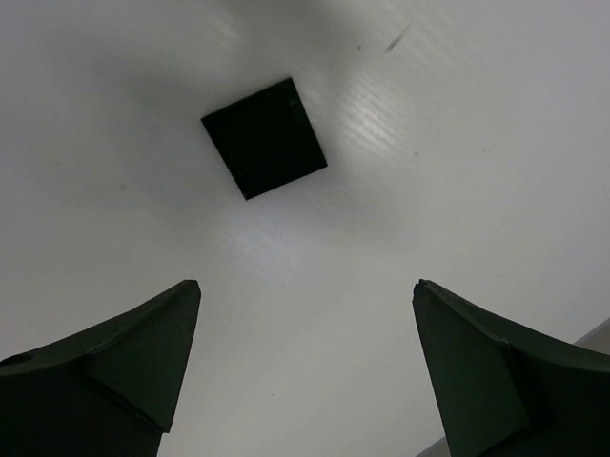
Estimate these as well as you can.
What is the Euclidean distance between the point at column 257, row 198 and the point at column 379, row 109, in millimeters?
79 millimeters or so.
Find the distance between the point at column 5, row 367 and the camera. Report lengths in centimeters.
That's 6.7 centimeters.
